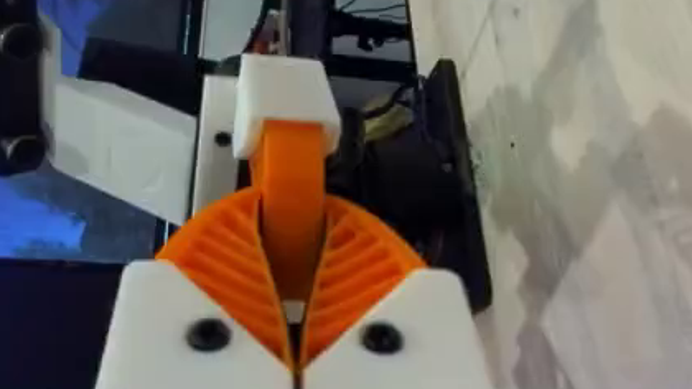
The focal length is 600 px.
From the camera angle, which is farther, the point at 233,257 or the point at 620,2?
the point at 620,2

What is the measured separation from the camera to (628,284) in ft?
0.95

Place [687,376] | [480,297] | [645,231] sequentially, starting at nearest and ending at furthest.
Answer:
[687,376]
[645,231]
[480,297]

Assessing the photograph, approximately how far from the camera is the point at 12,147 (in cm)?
30.3

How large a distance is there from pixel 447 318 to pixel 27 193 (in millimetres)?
2291

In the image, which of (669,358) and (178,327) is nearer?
(178,327)

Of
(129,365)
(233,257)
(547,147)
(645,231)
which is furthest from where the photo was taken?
(547,147)

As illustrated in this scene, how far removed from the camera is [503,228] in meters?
0.40

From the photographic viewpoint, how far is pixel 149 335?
5.16 inches

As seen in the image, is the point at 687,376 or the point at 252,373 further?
the point at 687,376

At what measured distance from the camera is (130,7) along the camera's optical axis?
90.63 inches

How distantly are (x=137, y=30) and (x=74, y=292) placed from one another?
1112 mm

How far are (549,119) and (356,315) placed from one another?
0.24 metres

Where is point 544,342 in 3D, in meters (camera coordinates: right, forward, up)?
(0.108, 0.348, -0.081)

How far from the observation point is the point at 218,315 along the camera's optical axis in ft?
0.47

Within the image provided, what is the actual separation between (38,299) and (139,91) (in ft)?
5.09

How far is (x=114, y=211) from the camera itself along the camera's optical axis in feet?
7.08

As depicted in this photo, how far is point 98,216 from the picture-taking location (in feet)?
7.02

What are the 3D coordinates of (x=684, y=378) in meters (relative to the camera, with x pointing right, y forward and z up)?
(0.131, 0.254, -0.072)

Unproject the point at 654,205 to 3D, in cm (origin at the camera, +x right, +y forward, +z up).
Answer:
(13.2, 27.6, -0.4)

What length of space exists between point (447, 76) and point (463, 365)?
1.232 ft

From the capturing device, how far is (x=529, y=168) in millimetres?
376

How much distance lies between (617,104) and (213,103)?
0.19 m
